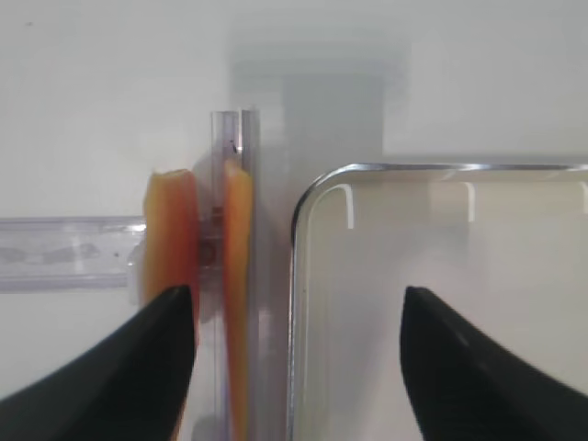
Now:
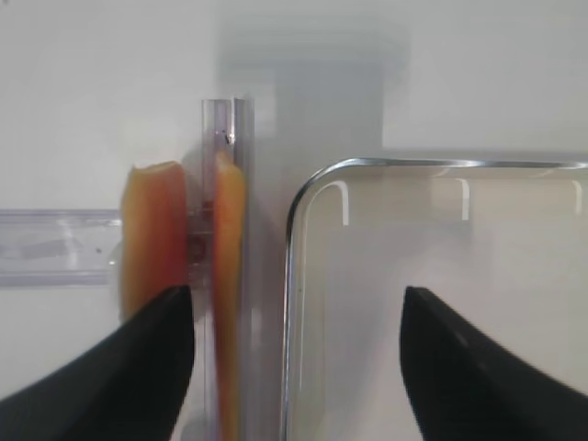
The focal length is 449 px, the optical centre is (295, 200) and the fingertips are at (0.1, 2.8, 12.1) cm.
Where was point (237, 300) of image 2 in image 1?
[246, 300]
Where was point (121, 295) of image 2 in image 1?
[142, 295]
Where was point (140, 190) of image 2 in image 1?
[160, 193]
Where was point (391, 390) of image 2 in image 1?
[393, 391]
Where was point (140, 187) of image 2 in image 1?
[160, 190]
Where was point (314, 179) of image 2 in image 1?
[317, 184]
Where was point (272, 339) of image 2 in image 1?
[278, 338]
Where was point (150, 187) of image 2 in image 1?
[168, 191]
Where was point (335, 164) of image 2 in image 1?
[336, 170]
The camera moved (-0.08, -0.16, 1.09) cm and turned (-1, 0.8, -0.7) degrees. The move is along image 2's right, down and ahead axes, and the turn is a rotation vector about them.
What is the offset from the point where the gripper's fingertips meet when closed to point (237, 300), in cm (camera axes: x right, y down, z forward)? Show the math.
Match in image 1: (246, 300)
Lens distortion: small
Without the rotation = (246, 300) rotated by (1, -0.8, 0.7) degrees = (239, 291)
Shift in y = 291 - 300 = -9 px, too small to triangulate
Depth ≈ 12.0 cm
Right of the camera = (x - centre x) * depth / focal length = (237 - 295) * 12.0 / 449 = -1.6 cm
Down from the camera = (y - centre y) * depth / focal length = (300 - 200) * 12.0 / 449 = 2.7 cm
Offset = (right, down, depth) - fingertips = (-1.6, 2.7, 12.0) - (0.1, 2.8, 12.1) = (-1.7, -0.1, -0.1) cm
Between the fingers? yes
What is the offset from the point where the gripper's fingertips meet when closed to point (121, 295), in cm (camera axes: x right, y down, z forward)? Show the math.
Match in image 1: (142, 295)
Lens distortion: small
Without the rotation = (142, 295) rotated by (1, -0.8, 0.7) degrees = (134, 285)
Shift in x = 134 - 121 = 13 px
Pixels from centre = 134 - 295 = -161 px
Depth = (focal length * move right - pixels from centre * move ahead) / shift = (449 * (-0.08) - (-161) * 1.09) / 13 = (-35.92 - (-175.49)) / 13 = 139.57 / 13 = 10.7 cm
Right of the camera = (x - centre x) * depth / focal length = (121 - 295) * 10.7 / 449 = -4.1 cm
Down from the camera = (y - centre y) * depth / focal length = (295 - 200) * 10.7 / 449 = 2.3 cm
Offset = (right, down, depth) - fingertips = (-4.1, 2.3, 10.7) - (0.1, 2.8, 12.1) = (-4.2, -0.5, -1.4) cm
Between the fingers? maybe
